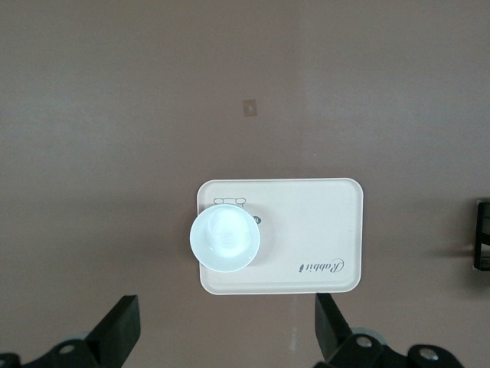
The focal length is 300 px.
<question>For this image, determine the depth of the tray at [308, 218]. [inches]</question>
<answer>21.9 in</answer>
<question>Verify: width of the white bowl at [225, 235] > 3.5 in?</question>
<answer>yes</answer>
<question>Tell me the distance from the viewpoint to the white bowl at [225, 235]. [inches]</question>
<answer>21.4 in</answer>
